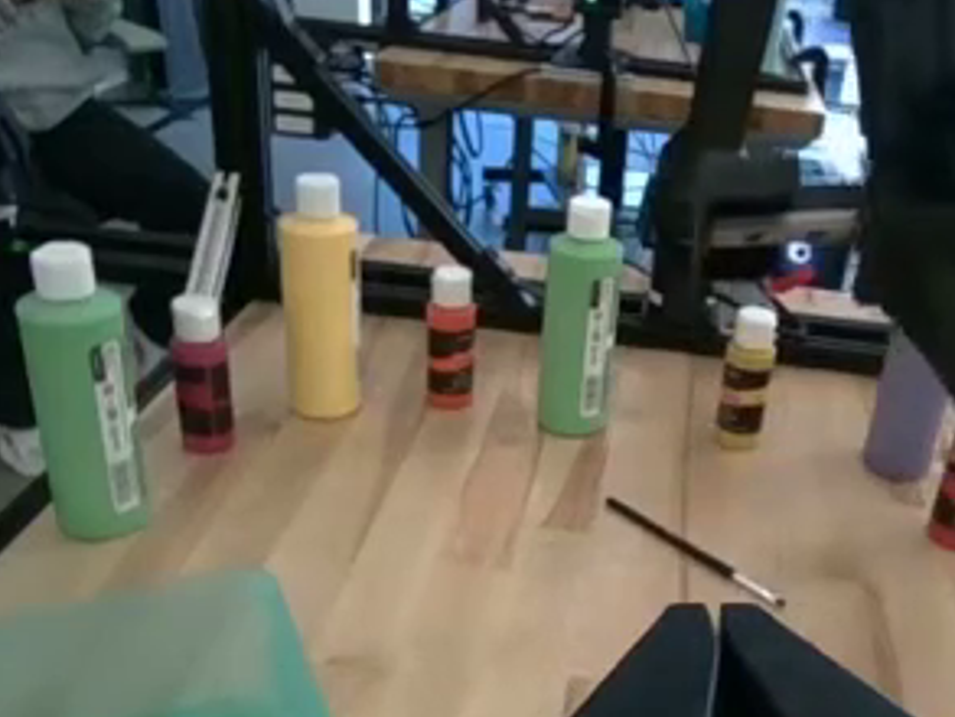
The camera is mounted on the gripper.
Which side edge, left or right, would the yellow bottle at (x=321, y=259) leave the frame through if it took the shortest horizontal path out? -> left
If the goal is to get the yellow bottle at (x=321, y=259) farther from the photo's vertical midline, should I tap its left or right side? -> right
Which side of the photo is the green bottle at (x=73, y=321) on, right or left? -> left
